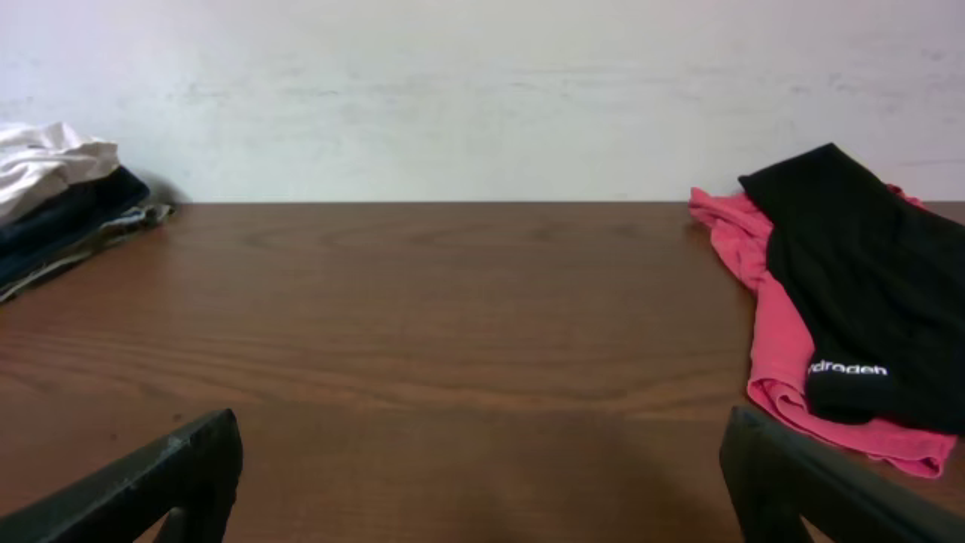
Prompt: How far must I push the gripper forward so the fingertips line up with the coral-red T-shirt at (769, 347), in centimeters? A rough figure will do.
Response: 22 cm

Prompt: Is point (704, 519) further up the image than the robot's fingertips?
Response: nope

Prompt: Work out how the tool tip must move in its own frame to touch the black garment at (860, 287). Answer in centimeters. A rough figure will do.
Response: 31 cm right, then 11 cm down, then 28 cm forward

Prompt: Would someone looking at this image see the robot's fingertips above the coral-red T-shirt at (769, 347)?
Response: nope

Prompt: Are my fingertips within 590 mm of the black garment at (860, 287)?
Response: yep

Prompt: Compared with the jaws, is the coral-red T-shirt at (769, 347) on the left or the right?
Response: right

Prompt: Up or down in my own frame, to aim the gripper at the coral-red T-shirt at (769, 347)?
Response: down

